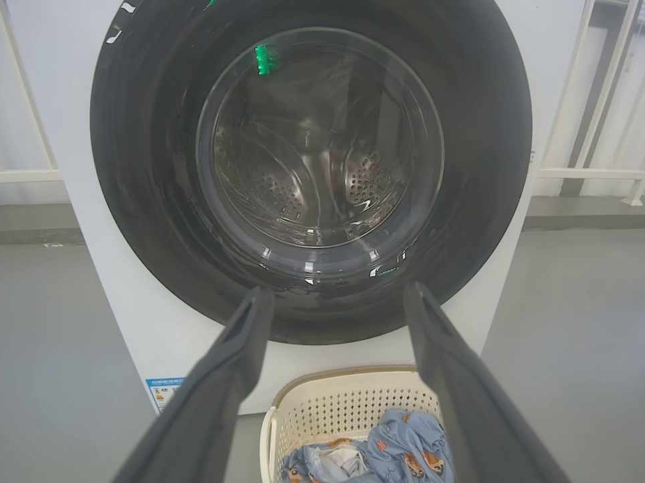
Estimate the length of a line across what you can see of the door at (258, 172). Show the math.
Actual size ~ 45.5 cm
Opposite edges: (97, 172), (525, 172)
Size in the image = 525 - 97 = 428 px
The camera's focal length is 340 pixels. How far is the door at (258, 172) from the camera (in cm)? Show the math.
Distance from the camera = focal length * actual size / size in the image = 340 * 45.5 / 428 = 36.1 cm
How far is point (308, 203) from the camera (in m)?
0.452
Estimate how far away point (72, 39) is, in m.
0.294
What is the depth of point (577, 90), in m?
1.126
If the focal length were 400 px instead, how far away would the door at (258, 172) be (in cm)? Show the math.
Distance from the camera = focal length * actual size / size in the image = 400 * 45.5 / 428 = 42.5 cm
